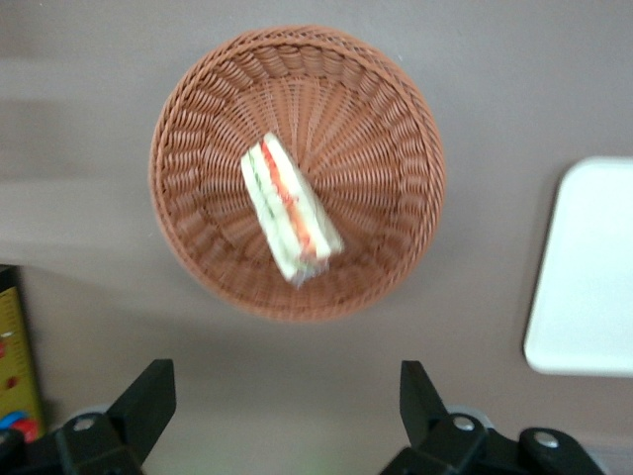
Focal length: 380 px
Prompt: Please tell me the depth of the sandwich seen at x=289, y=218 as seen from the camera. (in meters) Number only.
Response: 0.342

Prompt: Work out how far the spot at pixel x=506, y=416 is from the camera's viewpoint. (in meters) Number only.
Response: 0.526

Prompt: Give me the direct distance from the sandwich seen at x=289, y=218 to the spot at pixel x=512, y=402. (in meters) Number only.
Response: 0.415

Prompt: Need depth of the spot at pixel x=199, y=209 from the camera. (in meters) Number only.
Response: 0.427

